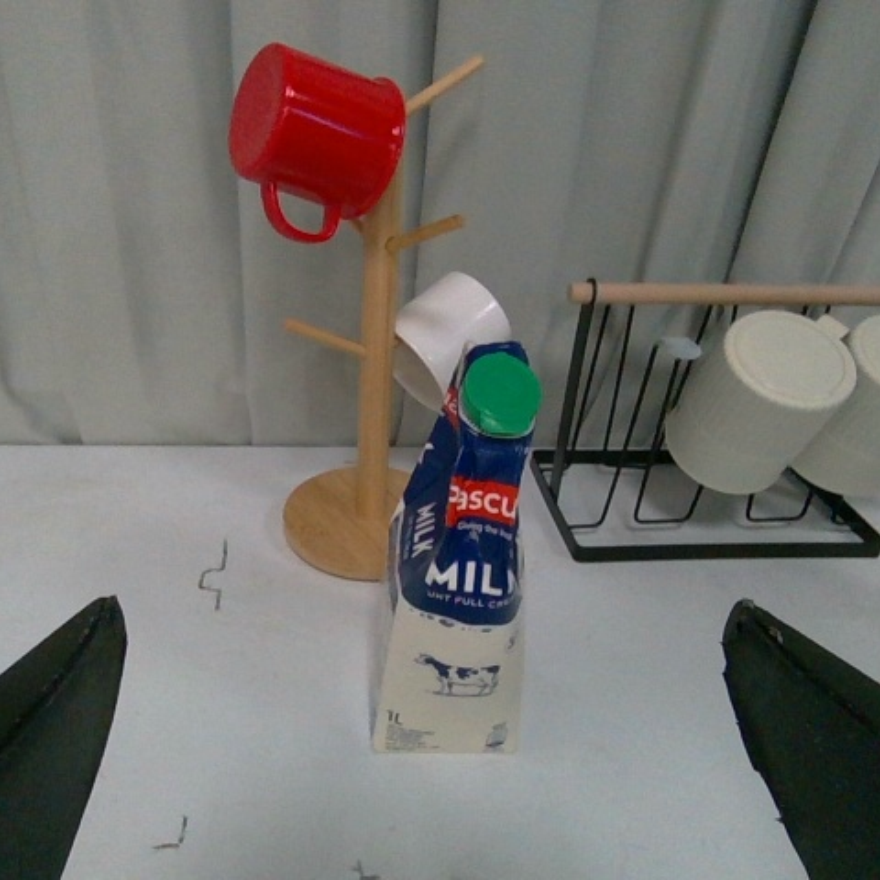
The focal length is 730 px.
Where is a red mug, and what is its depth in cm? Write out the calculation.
Pixel: (318, 129)
Edges: (282, 234), (337, 66)
Size in pixels = √((337 − 282)² + (234 − 66)²) = 177 px
Actual size ≈ 8.5 cm
Depth = focal length × actual size / size in pixels = 730 × 8.5 / 177 = 35.1 cm
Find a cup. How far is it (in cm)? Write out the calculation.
Pixel: (761, 393)
Edges: (689, 475), (828, 317)
Size in pixels = √((828 − 689)² + (475 − 317)²) = 210 px
Actual size ≈ 12.8 cm
Depth = focal length × actual size / size in pixels = 730 × 12.8 / 210 = 44.5 cm
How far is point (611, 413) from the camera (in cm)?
59.0
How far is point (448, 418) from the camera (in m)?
0.33
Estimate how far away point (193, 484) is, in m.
0.59
